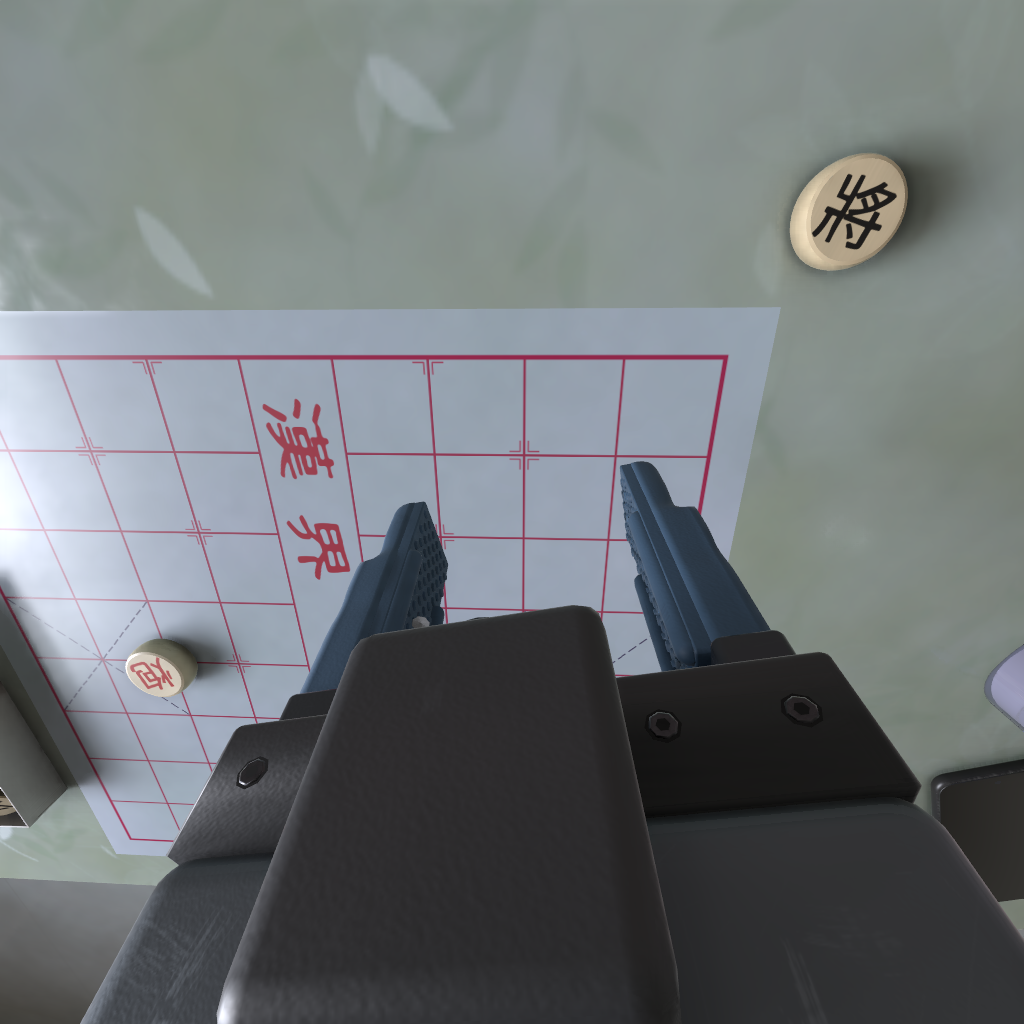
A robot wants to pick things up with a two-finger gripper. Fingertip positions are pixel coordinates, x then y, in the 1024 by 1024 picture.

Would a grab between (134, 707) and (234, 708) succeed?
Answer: No

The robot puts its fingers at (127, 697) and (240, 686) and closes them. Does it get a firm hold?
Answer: No

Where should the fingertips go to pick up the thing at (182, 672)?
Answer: [[127, 633], [206, 689]]

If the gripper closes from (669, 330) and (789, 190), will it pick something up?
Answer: No

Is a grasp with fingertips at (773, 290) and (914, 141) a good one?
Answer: Yes

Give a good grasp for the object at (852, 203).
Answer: [[836, 127], [838, 294]]

